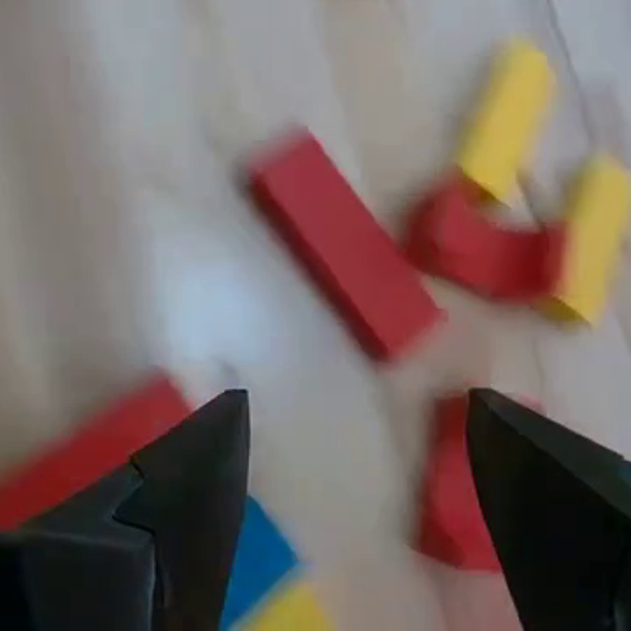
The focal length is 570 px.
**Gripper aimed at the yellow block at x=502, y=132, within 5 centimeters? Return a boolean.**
False

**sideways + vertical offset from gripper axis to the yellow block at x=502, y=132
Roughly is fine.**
The alignment correction needed for the yellow block at x=502, y=132 in the gripper's own frame is 7 centimeters right and 4 centimeters up.

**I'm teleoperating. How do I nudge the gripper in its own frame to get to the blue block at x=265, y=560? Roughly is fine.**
The arm brings its fingertips to the blue block at x=265, y=560 by translating the gripper 2 centimeters left, 8 centimeters down and 5 centimeters forward.

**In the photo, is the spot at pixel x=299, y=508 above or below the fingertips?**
The spot at pixel x=299, y=508 appears below the fingertips in the photo.

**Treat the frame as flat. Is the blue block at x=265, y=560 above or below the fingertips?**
The blue block at x=265, y=560 appears below the fingertips in the frame.

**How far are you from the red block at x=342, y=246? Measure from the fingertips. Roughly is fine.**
Measured from the fingertips, the red block at x=342, y=246 is 11 centimeters away.

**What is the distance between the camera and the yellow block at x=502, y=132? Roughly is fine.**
The camera is separated from the yellow block at x=502, y=132 by 24 centimeters.

